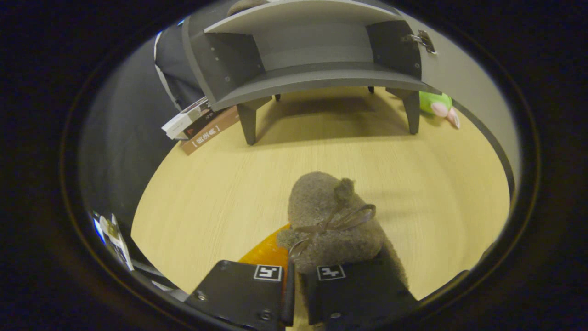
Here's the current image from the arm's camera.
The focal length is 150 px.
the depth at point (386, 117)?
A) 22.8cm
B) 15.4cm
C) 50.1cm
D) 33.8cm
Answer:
D
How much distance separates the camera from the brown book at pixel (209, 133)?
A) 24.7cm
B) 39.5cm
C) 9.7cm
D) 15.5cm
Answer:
B
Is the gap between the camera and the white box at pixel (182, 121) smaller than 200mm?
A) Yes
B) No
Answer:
B
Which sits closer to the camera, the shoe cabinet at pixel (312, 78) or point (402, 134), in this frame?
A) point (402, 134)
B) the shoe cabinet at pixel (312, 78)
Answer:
B
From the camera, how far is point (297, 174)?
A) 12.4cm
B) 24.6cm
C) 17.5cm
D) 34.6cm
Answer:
B
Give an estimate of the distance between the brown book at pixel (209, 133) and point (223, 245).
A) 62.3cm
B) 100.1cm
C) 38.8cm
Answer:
C
